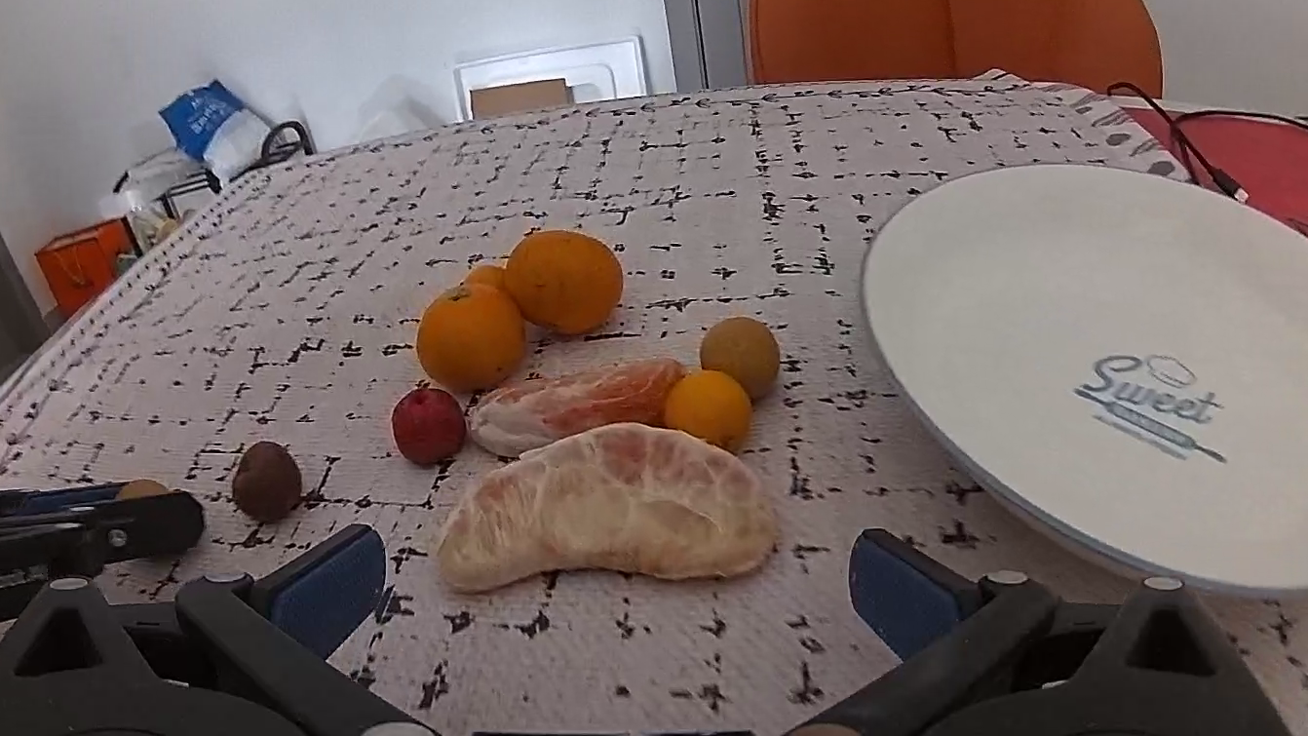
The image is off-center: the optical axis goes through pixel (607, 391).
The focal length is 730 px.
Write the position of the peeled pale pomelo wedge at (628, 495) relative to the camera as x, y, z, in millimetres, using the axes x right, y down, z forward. (4, 35, 184)
